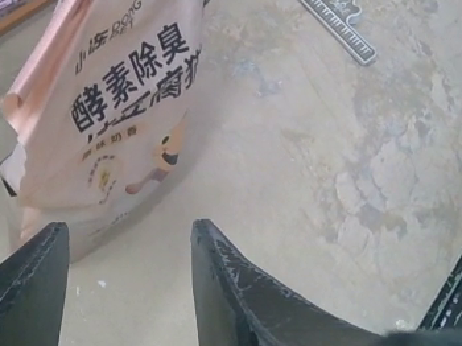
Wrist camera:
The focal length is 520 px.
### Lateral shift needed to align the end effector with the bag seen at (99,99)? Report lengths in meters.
Left: 0.025 m

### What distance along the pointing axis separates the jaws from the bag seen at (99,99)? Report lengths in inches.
Approx. 5.7 in

